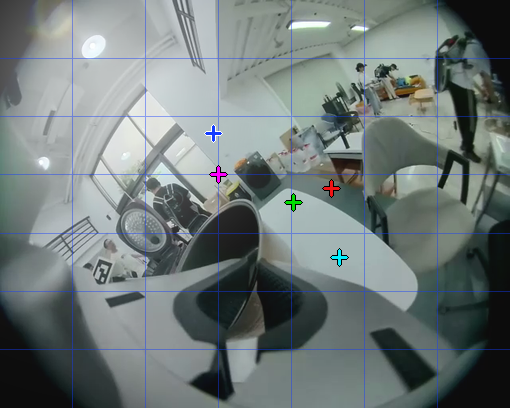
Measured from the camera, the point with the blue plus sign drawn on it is 2.58 meters away.
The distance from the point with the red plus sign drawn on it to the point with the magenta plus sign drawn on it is 2.71 meters.
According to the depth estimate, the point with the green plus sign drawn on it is 0.47 meters from the camera.
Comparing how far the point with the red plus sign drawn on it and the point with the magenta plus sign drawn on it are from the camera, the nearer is the point with the red plus sign drawn on it.
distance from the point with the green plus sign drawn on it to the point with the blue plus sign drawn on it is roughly 2.91 meters
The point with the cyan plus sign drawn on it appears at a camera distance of 0.21 meters.
